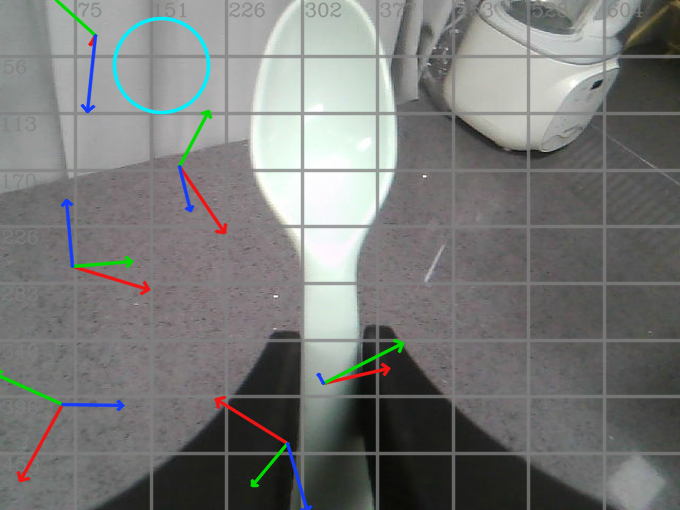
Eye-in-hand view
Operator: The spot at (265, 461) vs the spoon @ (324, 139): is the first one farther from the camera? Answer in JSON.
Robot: {"result": false}
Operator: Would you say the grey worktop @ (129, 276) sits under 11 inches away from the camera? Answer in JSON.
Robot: {"result": false}
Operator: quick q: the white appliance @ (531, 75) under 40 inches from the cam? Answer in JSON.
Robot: {"result": true}
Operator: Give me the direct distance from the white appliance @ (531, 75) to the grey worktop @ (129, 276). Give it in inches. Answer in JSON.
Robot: {"result_in": 23.1}
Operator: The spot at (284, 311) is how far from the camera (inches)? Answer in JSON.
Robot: {"result_in": 20.7}
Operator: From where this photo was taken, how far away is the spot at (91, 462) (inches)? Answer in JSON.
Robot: {"result_in": 15.4}
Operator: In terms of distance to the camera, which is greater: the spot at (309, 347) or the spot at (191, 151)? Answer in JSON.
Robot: {"result": "spot at (191, 151)"}
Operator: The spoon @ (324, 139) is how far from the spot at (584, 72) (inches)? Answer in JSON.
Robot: {"result_in": 27.5}
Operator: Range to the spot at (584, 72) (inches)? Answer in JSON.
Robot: {"result_in": 28.5}
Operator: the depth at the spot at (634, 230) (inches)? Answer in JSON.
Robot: {"result_in": 29.6}
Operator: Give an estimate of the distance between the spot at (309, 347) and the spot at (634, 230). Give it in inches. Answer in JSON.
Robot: {"result_in": 30.4}
